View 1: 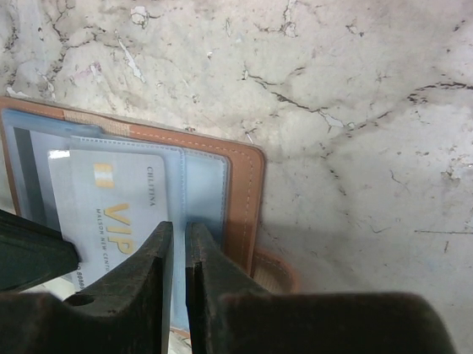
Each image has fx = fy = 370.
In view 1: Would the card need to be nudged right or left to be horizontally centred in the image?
right

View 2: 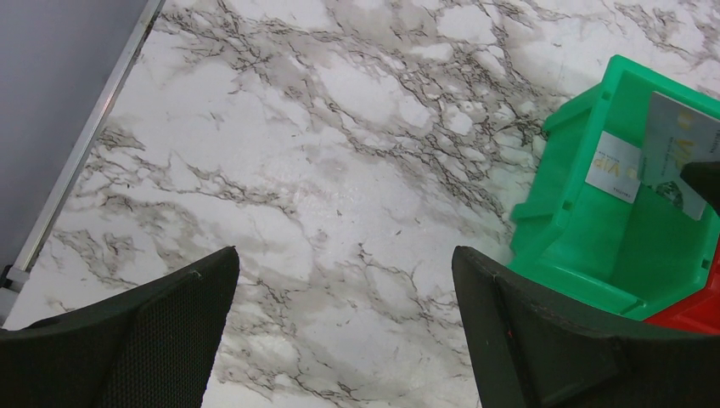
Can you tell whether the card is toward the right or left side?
right

